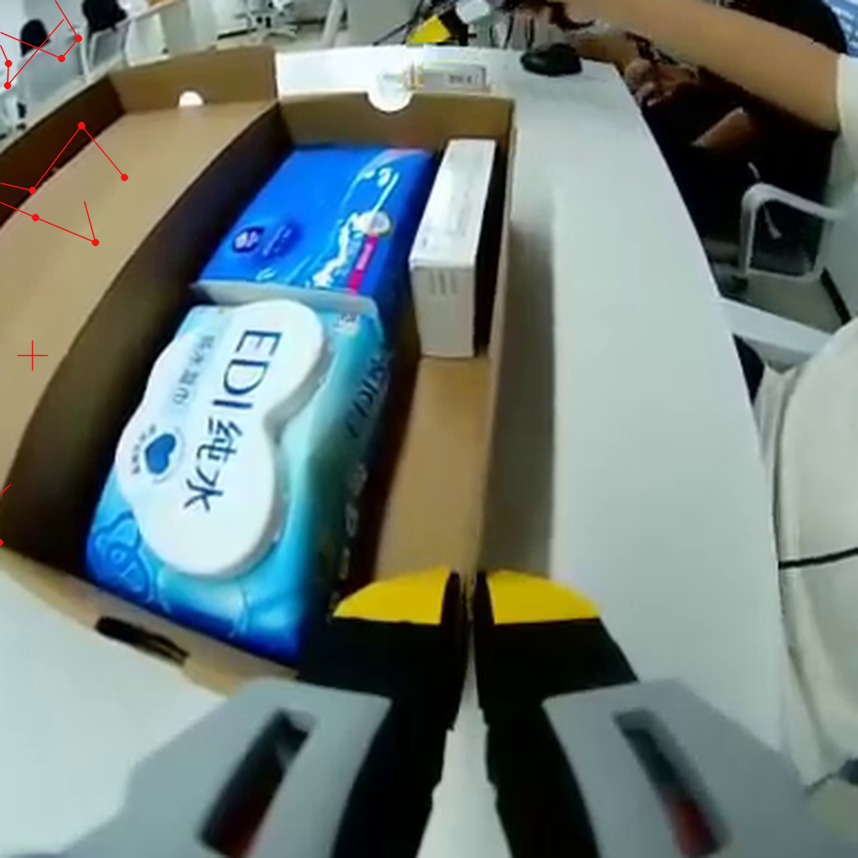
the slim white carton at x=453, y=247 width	2.6 cm
